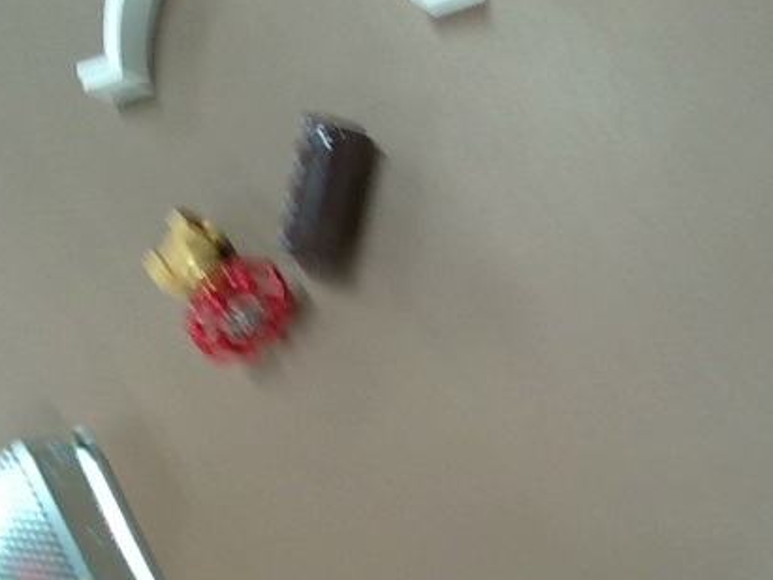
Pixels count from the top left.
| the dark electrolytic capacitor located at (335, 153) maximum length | 2.6in. |
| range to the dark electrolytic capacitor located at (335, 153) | 12.4in. |
